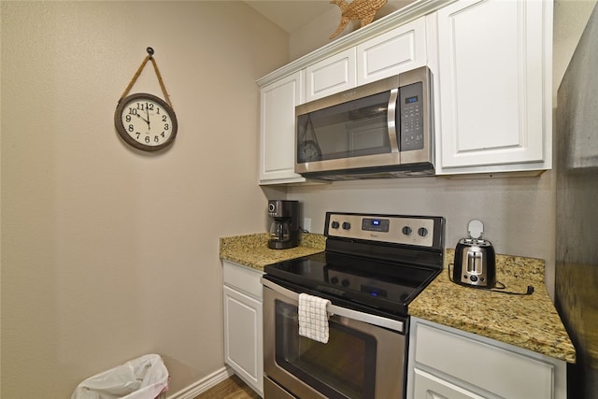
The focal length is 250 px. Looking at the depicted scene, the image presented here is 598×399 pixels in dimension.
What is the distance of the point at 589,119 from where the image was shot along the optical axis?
671 millimetres

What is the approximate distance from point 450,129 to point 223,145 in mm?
1415

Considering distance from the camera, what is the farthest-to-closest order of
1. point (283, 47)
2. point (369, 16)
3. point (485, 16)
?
point (283, 47) → point (369, 16) → point (485, 16)

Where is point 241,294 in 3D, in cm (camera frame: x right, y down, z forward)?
(-38, 62, 161)

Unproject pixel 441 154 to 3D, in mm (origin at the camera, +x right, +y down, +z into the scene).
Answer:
(658, -207, 1136)

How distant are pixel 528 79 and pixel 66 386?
244 centimetres

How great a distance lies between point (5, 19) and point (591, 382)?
7.86 ft

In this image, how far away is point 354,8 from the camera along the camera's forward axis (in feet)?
4.84

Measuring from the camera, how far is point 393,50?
1272 millimetres

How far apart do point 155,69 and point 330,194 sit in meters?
1.40

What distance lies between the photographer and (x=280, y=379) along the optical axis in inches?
52.6

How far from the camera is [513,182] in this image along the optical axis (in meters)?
1.21

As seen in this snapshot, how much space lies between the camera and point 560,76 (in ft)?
3.59

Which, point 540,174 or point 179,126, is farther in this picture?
point 179,126

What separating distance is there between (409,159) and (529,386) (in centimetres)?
87

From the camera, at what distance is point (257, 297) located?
4.92 feet

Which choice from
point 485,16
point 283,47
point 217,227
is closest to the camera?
point 485,16

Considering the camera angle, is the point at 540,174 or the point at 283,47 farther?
the point at 283,47

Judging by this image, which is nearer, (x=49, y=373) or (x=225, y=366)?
(x=49, y=373)

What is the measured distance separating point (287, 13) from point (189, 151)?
1413mm

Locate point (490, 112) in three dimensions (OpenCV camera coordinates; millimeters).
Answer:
(794, -361, 1022)

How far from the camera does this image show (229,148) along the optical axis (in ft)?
6.00

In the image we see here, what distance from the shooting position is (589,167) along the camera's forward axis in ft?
2.19
